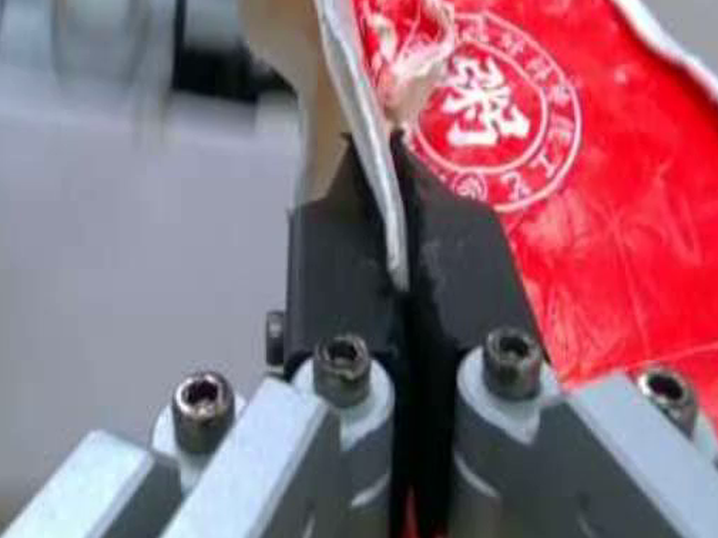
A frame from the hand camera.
### Camera distance of pixel [164, 255]?
a) 56.0 cm
b) 138.5 cm
c) 88.1 cm
c

### Identify whichever of pixel [144, 407] and pixel [81, 143] lies farther from the camera.
a) pixel [81, 143]
b) pixel [144, 407]
b

### how far is it pixel [144, 407] to pixel [204, 171]
a) 12.6 cm
b) 26.6 cm
b

### How far is pixel [124, 372] from where the picture was taken?
a) 27.5 cm
b) 50.2 cm
c) 91.6 cm
c

### depth of pixel [240, 261]
a) 93.4 cm
b) 50.0 cm
a

### Please tell me the depth of pixel [204, 171] as seen from the camera.
a) 86.6 cm
b) 42.8 cm
c) 175.4 cm
d) 21.1 cm
a

### How far back from the lens is pixel [231, 209]?
a) 60.4 cm
b) 90.3 cm
b

### Compute the norm of the vector from pixel [240, 261] to pixel [164, 255].
a) 10.4 cm
b) 7.2 cm
c) 4.9 cm
d) 3.4 cm
a

